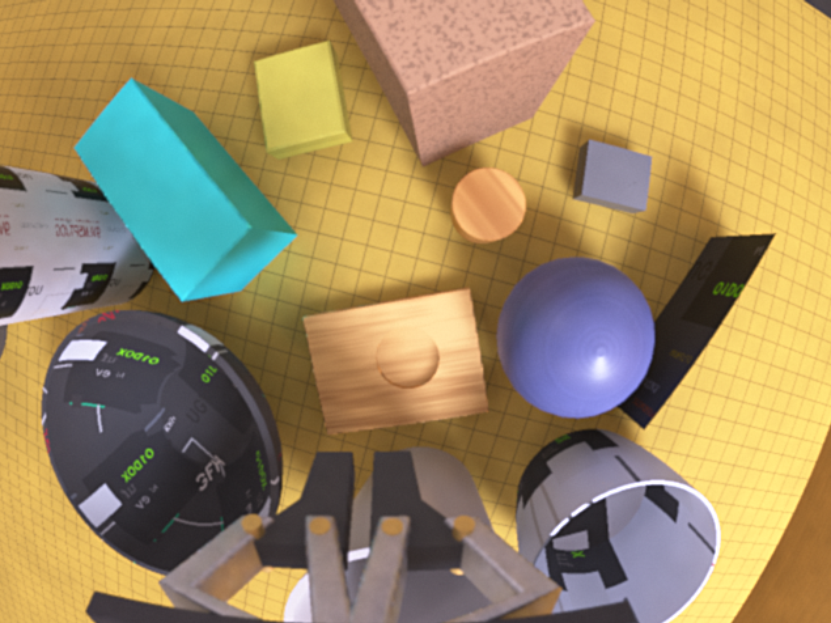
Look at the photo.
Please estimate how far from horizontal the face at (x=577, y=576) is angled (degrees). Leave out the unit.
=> 84
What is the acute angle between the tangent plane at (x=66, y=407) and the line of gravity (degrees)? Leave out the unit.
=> 17
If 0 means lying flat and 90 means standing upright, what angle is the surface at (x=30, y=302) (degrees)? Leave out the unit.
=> 90
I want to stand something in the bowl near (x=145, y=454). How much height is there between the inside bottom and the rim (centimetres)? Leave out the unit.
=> 6.0
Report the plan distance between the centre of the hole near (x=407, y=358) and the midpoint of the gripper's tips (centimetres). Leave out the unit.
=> 0.9
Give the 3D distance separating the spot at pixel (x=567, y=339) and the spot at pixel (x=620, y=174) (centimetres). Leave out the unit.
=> 9.1
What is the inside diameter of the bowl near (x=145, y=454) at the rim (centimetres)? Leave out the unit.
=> 12.0
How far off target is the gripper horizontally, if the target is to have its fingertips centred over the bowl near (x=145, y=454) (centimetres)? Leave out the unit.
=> 10.8
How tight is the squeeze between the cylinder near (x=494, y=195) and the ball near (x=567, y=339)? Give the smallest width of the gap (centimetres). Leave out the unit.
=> 1.8
